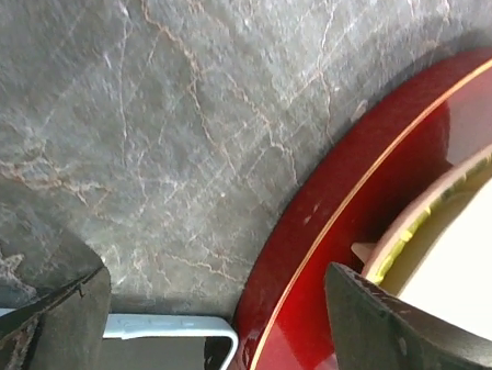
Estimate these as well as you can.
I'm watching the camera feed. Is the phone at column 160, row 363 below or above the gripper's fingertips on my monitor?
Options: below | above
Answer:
below
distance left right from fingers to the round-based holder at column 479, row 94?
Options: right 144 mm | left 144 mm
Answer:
right 144 mm
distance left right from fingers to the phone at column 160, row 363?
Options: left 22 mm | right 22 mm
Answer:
left 22 mm
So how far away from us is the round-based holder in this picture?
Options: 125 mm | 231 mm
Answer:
231 mm
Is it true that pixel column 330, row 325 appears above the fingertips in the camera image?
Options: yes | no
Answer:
no
